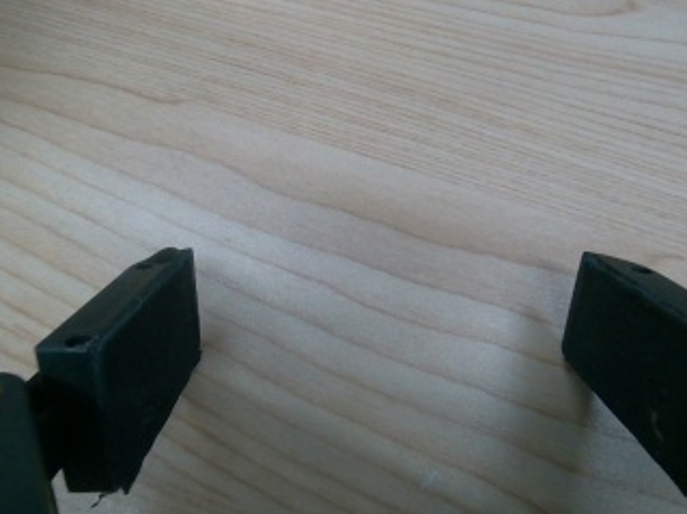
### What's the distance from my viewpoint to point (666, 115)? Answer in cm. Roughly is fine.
13 cm.

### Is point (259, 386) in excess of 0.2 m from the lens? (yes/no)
No.

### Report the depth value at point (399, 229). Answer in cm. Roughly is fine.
12 cm.

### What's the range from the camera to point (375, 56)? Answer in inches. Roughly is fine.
6 in.

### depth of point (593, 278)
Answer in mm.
83 mm.

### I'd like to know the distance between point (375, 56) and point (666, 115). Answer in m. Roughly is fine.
0.09 m.

